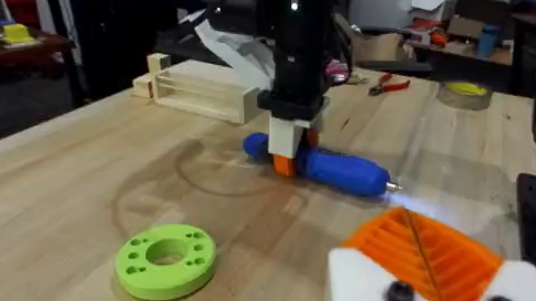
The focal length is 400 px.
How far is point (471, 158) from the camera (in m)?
0.621
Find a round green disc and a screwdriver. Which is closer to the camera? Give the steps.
Round green disc: at (164, 261), depth ≈ 38.6 cm
Screwdriver: at (351, 173), depth ≈ 49.1 cm
Compare the depths: 38.6 < 49.1
Closer: round green disc
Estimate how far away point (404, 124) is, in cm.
71.6
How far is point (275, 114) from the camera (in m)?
0.467
